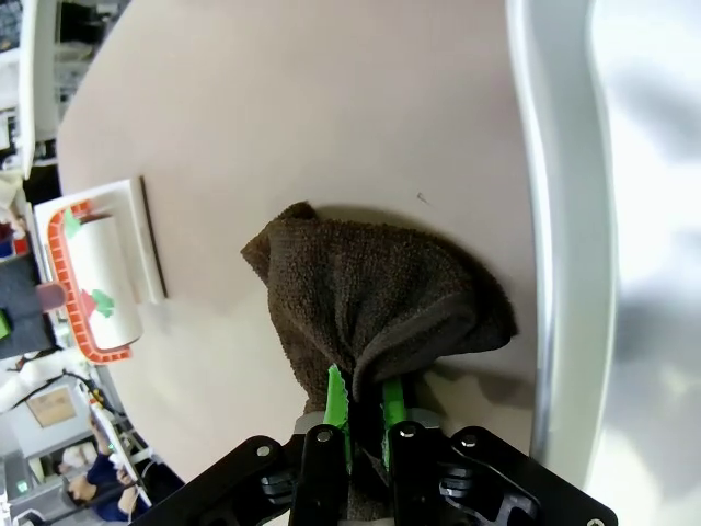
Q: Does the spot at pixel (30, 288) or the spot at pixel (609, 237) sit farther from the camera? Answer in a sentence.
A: It's the spot at pixel (30, 288).
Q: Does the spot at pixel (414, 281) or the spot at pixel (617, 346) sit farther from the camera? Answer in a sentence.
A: It's the spot at pixel (414, 281).
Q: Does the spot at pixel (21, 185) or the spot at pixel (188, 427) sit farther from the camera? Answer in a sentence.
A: It's the spot at pixel (21, 185).
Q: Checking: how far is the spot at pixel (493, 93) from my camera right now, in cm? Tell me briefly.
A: 10.1 centimeters, roughly.
